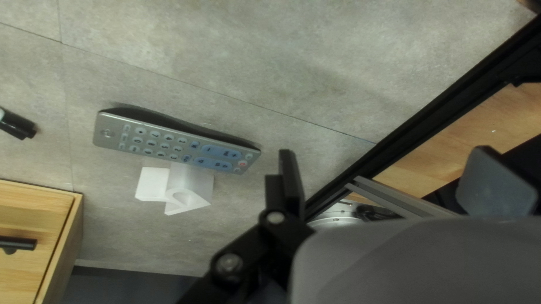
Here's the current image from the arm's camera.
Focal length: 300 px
Q1. Give me the depth of the drawer. Use inches. Digits only.
A1. 14.5

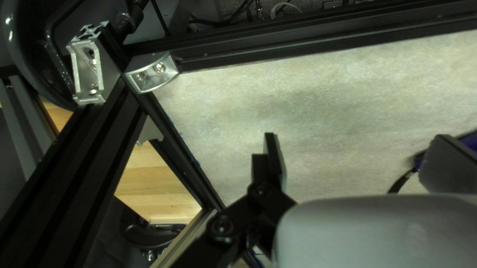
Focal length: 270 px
Q2. Give me the depth of the metal corner bracket near (151, 71). Use inches. Digits only.
A2. 7.6

